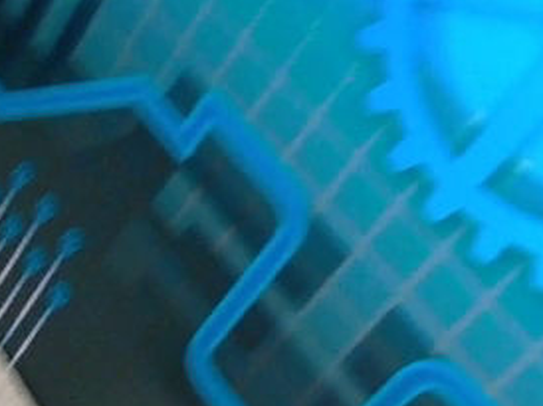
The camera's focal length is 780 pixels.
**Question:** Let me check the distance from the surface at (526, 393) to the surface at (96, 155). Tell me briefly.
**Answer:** Roughly 0.346m.

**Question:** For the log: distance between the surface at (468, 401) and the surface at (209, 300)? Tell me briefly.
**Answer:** Looks like 0.189m.

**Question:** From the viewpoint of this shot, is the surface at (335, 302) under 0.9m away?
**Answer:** yes

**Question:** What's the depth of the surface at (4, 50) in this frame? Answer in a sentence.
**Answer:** It's 0.635m away.

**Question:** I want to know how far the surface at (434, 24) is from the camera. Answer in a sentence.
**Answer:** That's 0.430m.

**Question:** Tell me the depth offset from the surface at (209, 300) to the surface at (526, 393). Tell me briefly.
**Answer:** Around -0.122m, I think.

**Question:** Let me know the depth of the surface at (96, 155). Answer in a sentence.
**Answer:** The surface at (96, 155) sits about 0.580m away.

